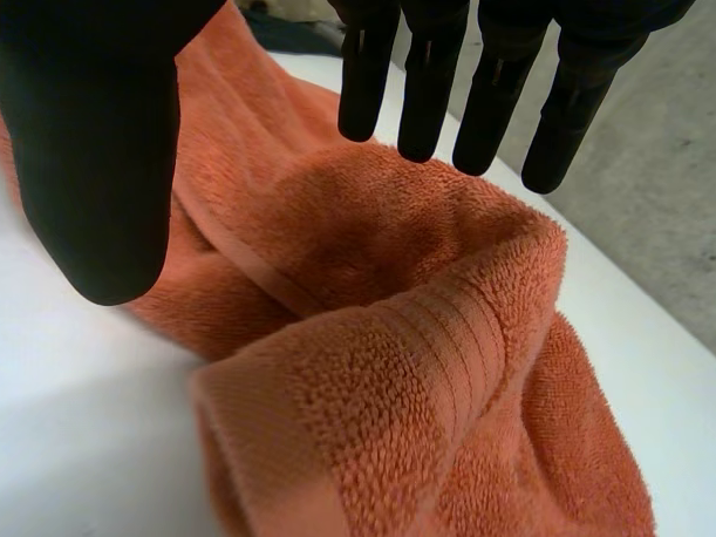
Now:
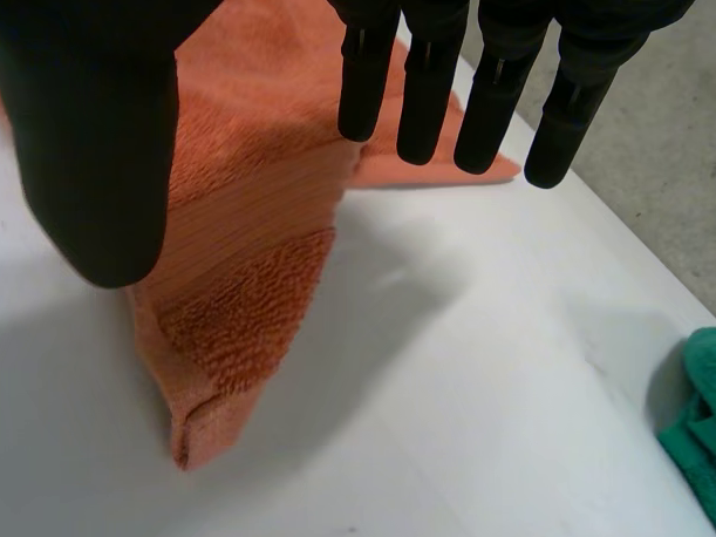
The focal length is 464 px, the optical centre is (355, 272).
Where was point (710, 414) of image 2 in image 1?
out of view
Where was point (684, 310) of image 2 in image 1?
out of view
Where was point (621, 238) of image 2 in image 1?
out of view
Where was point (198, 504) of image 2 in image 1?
out of view
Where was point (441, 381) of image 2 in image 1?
out of view
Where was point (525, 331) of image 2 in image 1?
out of view
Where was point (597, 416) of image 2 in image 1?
out of view
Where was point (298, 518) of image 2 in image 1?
out of view
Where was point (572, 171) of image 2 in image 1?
out of view
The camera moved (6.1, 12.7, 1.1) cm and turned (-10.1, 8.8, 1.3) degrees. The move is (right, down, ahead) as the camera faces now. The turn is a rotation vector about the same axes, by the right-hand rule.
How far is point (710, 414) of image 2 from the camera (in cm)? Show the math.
Same point in image 1: out of view, so can't triangulate
Depth ≈ 23.6 cm
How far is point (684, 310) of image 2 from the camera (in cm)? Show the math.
Same point in image 1: out of view, so can't triangulate
Depth ≈ 47.1 cm
